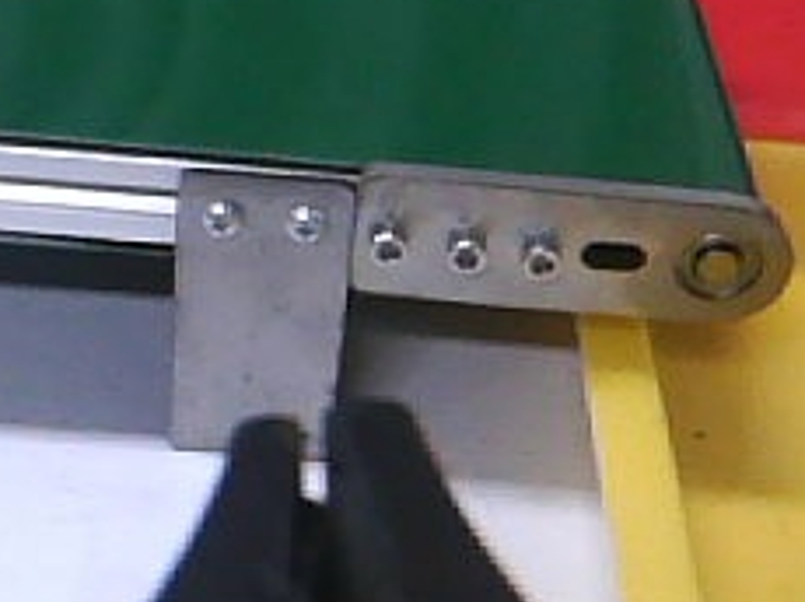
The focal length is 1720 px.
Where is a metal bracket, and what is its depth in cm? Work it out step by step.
Position in the image: (260, 236)
Opposite edges: (178, 307), (346, 311)
Apparent size = √((346 - 178)² + (311 - 307)²) = 168 px
True size ≈ 3.2 cm
Distance from the camera = focal length × true size / apparent size = 1720 × 3.2 / 168 = 32.8 cm
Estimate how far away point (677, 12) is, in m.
0.380
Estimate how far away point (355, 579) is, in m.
0.090
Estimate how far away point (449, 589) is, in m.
0.088
